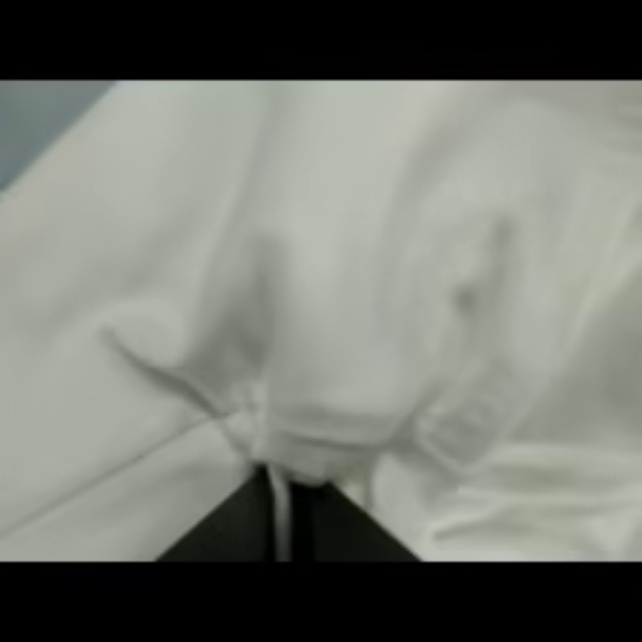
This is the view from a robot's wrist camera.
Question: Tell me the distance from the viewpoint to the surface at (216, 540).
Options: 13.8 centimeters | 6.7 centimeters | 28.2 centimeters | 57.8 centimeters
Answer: 13.8 centimeters

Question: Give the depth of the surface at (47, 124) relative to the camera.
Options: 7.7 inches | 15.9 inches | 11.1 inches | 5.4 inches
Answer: 7.7 inches

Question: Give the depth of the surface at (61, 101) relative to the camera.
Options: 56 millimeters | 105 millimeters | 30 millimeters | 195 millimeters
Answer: 195 millimeters

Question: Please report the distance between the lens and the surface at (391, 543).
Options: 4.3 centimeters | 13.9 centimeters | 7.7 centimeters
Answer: 13.9 centimeters

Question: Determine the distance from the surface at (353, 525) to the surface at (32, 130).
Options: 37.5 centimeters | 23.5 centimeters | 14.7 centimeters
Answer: 14.7 centimeters

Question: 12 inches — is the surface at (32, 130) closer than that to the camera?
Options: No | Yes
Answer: Yes

